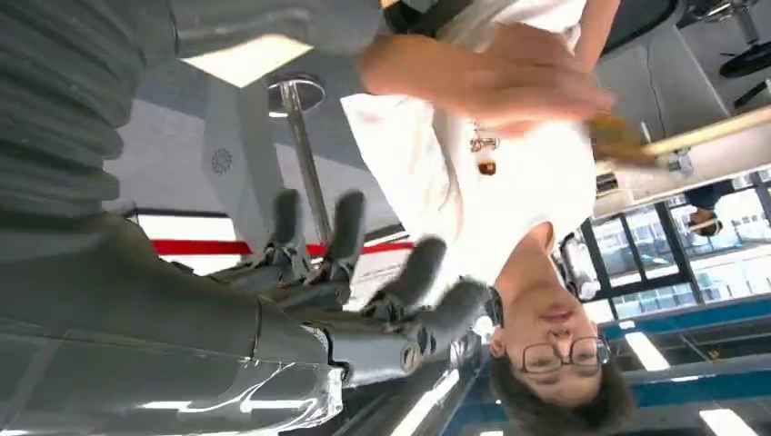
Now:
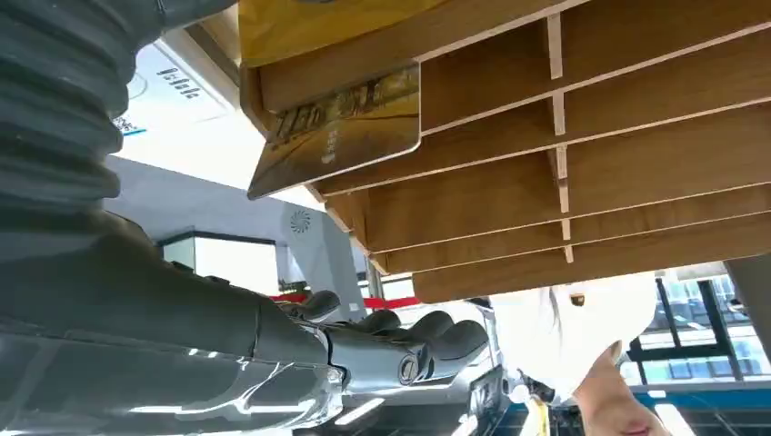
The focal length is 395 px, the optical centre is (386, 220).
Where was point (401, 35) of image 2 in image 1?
out of view
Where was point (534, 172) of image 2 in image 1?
out of view
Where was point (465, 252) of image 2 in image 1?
out of view
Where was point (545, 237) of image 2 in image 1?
out of view
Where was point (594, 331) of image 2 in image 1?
[518, 206]
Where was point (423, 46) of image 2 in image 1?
out of view
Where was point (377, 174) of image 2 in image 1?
out of view
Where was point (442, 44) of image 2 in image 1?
out of view
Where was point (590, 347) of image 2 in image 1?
[515, 225]
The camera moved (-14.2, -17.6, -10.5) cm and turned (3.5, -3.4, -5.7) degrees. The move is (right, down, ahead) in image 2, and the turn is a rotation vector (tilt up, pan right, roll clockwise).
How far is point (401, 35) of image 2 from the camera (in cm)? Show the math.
Same point in image 1: out of view, so can't triangulate
Estimated depth ≈ 12.4 cm
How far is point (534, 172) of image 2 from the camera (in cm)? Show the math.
Same point in image 1: out of view, so can't triangulate
Estimated depth ≈ 19.7 cm
